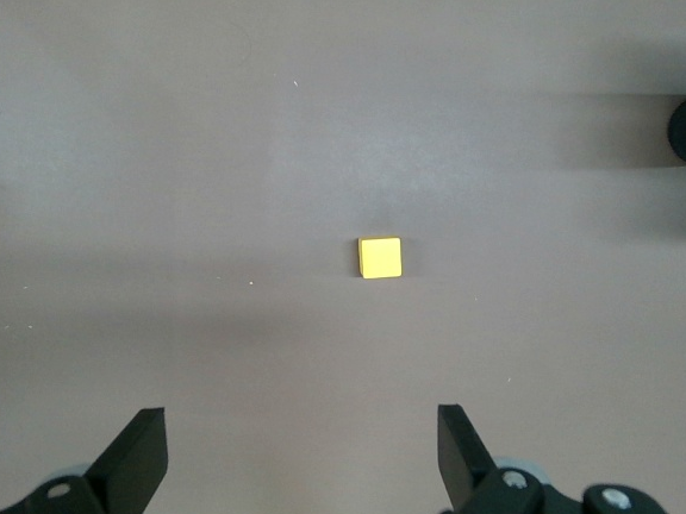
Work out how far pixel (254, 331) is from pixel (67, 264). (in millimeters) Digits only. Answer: 272
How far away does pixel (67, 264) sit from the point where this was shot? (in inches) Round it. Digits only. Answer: 24
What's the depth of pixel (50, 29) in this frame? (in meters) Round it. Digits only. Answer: 0.58
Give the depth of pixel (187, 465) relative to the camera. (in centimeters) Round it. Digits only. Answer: 66
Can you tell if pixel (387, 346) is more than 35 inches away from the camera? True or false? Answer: false
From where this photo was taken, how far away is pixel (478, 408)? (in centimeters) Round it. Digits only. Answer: 67
